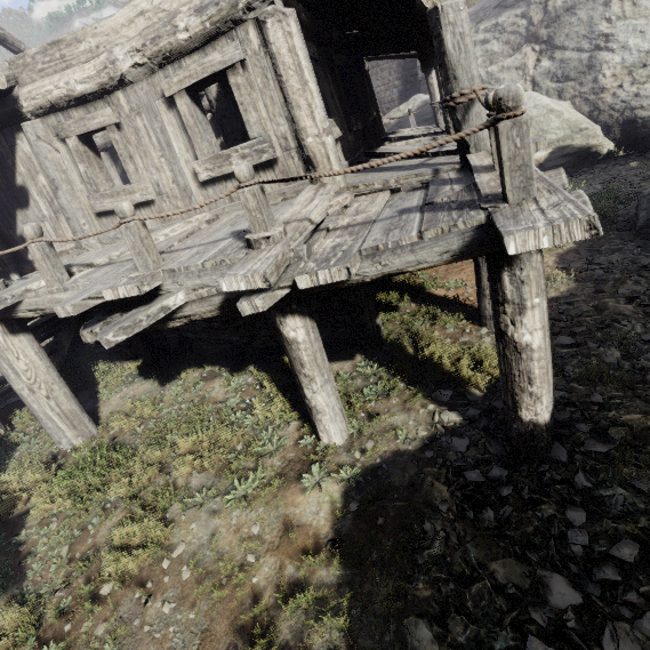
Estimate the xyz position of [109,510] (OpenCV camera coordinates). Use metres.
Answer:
(-2.90, 2.48, 4.78)

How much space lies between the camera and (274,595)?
3.35 meters

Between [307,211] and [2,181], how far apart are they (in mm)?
6628

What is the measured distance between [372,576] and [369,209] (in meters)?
3.81

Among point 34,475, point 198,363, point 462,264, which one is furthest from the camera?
point 462,264

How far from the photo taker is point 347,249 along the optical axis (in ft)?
10.9

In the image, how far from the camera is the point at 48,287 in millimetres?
4569

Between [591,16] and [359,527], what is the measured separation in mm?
15047

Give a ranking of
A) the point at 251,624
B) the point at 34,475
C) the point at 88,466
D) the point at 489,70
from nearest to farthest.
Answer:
the point at 251,624 → the point at 88,466 → the point at 34,475 → the point at 489,70

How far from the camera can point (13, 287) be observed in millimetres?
4891

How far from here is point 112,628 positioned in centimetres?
339

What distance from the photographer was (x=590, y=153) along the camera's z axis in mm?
10744

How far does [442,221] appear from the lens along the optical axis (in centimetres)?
314

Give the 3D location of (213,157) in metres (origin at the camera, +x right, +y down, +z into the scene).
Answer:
(-1.69, -2.53, 5.44)

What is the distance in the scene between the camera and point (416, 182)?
4.98m

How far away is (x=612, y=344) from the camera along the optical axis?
4.79m

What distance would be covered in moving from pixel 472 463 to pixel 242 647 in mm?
2713

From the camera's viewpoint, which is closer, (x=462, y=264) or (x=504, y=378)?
(x=504, y=378)

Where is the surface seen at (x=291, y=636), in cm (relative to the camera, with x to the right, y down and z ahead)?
(-28, 260, 304)

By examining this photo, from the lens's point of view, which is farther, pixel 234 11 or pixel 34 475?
pixel 34 475

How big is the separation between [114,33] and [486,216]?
5811 mm

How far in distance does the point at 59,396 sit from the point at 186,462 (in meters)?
2.71
